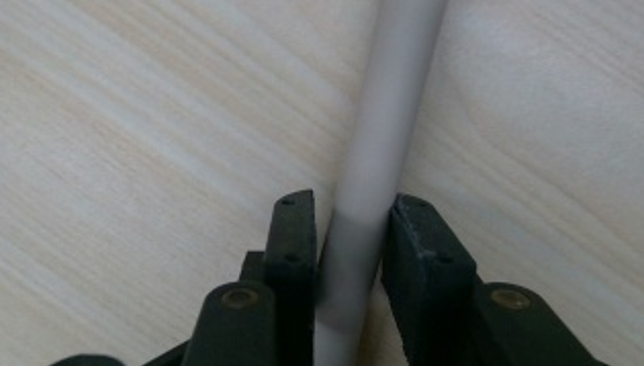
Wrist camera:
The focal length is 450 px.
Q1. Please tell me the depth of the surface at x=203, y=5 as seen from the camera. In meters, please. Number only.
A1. 0.115

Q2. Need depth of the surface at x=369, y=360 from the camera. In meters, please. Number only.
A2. 0.114

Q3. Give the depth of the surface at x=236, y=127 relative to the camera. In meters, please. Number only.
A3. 0.116

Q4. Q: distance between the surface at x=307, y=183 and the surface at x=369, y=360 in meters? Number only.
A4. 0.049

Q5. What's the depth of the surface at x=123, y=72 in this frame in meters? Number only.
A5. 0.118

